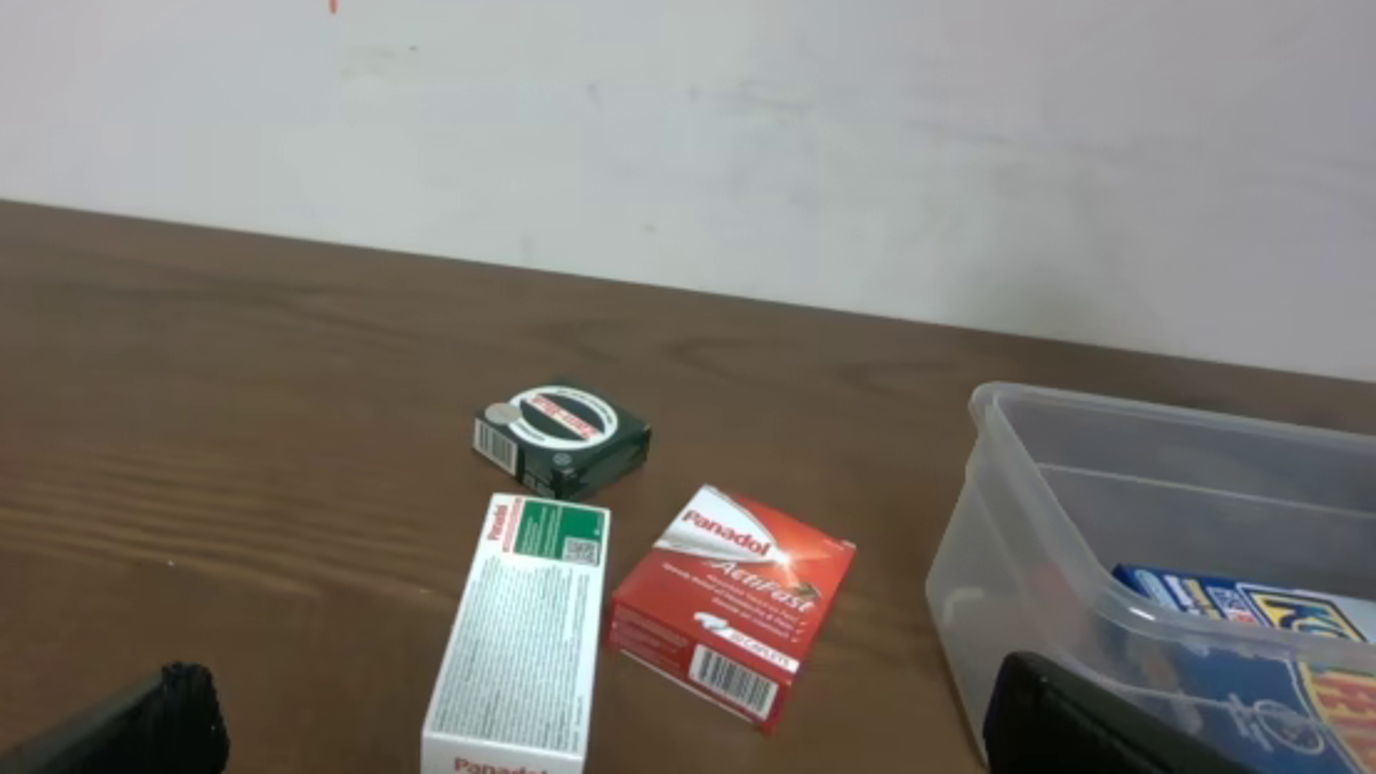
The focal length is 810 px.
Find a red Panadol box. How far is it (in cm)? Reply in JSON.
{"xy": [725, 596], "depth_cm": 30.1}
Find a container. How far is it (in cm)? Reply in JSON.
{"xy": [1113, 484], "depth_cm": 33.4}
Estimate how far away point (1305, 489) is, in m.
0.336
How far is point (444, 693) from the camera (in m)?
0.256
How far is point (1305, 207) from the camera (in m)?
0.553
